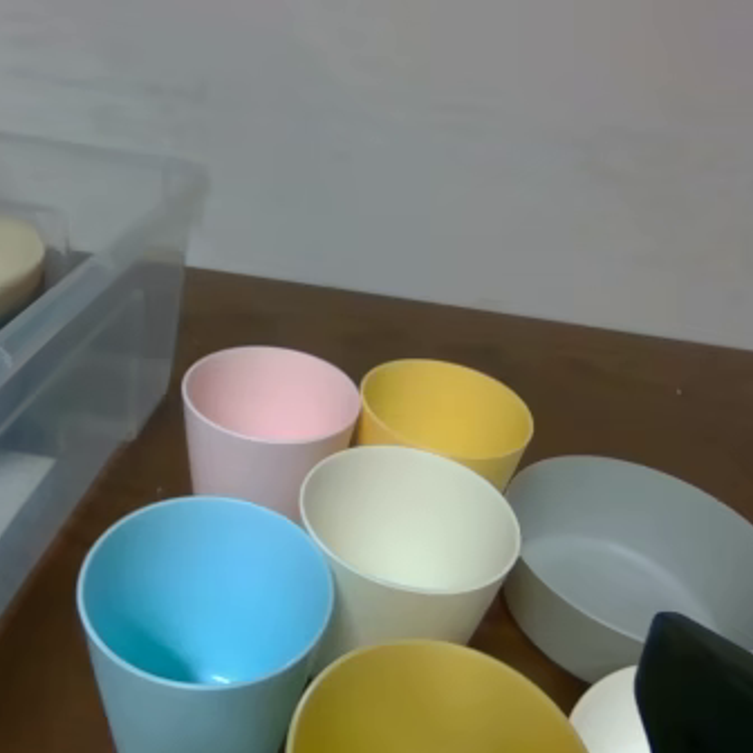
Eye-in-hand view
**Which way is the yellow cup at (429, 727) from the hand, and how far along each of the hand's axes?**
Looks like 1.7 inches to the right, 4.1 inches down and 3.2 inches forward.

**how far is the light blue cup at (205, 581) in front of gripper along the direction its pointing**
5.6 inches ahead.

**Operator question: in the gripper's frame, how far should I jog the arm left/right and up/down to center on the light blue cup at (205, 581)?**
The in-plane displacement from the gripper axis to the light blue cup at (205, 581) amounts to 1.1 inches to the left and 3.9 inches down.

